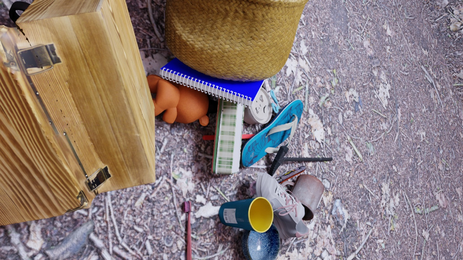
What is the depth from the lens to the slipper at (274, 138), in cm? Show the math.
Edge pixels: (241, 164), (303, 107)
Real size across the line of sight ~ 23.5 cm
Size in pixels = sqrt((303 - 241)**2 + (164 - 107)**2) = 84 px
Focal length ~ 330 px
Distance from the camera = focal length * real size / size in pixels = 330 * 23.5 / 84 = 92.3 cm
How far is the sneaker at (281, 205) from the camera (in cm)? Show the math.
Edge pixels: (263, 172), (300, 237)
Real size across the line of sight ~ 19.5 cm
Size in pixels = sqrt((300 - 263)**2 + (237 - 172)**2) = 75 px
Distance from the camera = focal length * real size / size in pixels = 330 * 19.5 / 75 = 85.8 cm
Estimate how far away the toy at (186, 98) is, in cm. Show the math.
Edge pixels: (148, 85), (216, 110)
Real size across the line of sight ~ 16.4 cm
Size in pixels = sqrt((216 - 148)**2 + (110 - 85)**2) = 72 px
Distance from the camera = focal length * real size / size in pixels = 330 * 16.4 / 72 = 75.2 cm
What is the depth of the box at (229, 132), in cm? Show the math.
Edge pixels: (231, 102), (225, 174)
Real size across the line of sight ~ 17.5 cm
Size in pixels = sqrt((231 - 225)**2 + (174 - 102)**2) = 72 px
Distance from the camera = focal length * real size / size in pixels = 330 * 17.5 / 72 = 80.2 cm
